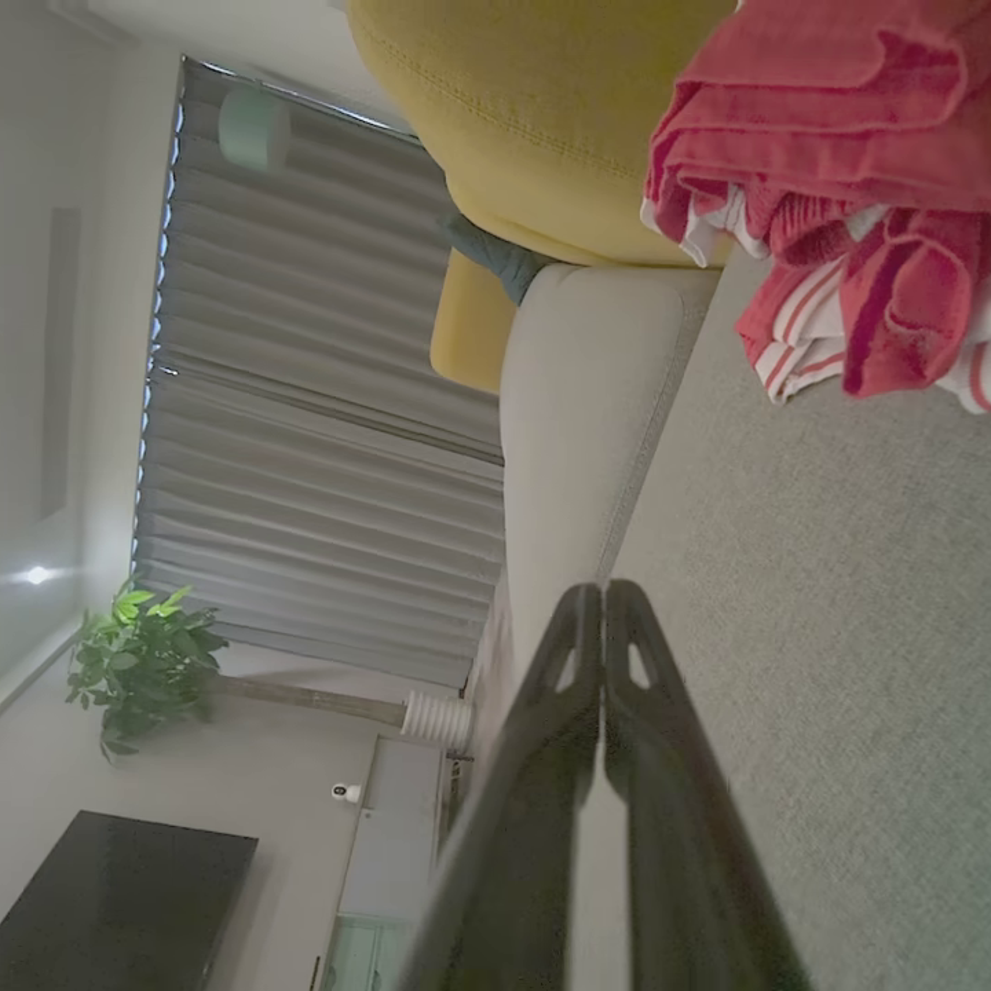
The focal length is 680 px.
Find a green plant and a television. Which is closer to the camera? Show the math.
Green plant: pixel (146, 644), depth ≈ 323.0 cm
Television: pixel (116, 920), depth ≈ 237.0 cm
Depths: 237.0 < 323.0
Closer to the camera: television
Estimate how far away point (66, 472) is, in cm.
345.4
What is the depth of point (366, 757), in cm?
359.2
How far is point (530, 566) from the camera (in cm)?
87.3
